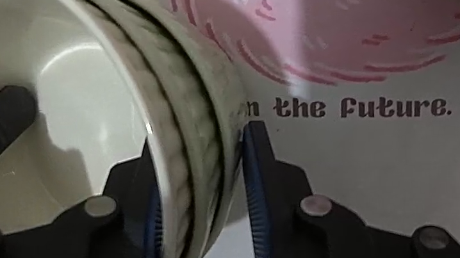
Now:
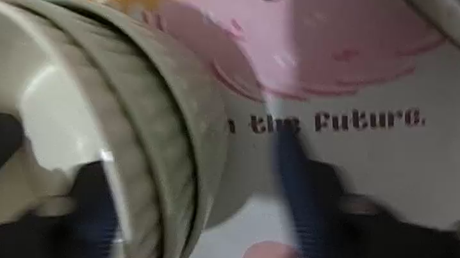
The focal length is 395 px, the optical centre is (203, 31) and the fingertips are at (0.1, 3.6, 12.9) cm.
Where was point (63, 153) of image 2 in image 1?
[80, 132]
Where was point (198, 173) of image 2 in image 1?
[225, 158]
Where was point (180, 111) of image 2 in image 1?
[207, 93]
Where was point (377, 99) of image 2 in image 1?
[404, 87]
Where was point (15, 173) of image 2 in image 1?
[23, 149]
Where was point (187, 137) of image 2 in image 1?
[215, 120]
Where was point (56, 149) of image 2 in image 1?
[72, 127]
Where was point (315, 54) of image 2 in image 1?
[344, 38]
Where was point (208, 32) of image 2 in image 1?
[238, 11]
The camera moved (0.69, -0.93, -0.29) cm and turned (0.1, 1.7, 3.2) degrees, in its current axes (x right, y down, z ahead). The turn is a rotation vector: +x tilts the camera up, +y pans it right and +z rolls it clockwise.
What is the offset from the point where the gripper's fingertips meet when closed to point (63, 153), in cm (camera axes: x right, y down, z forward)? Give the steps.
In image 1: (80, 132)
Lens distortion: too large to triangulate
Depth by eye ≈ 15.4 cm
Right of the camera ≈ -5.9 cm
Down from the camera ≈ 5.2 cm
Offset = (right, down, depth) - fingertips = (-5.9, 5.2, 15.4) - (0.1, 3.6, 12.9) = (-6.0, 1.6, 2.5) cm
Would closing now pinch that exact spot? no
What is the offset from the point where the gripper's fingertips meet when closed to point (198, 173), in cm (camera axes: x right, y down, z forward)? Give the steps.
In image 1: (225, 158)
Lens distortion: too large to triangulate
Depth by eye ≈ 11.8 cm
Right of the camera ≈ -0.1 cm
Down from the camera ≈ 4.5 cm
Offset = (right, down, depth) - fingertips = (-0.1, 4.5, 11.8) - (0.1, 3.6, 12.9) = (-0.2, 0.9, -1.1) cm
Would closing now pinch that exact spot? yes
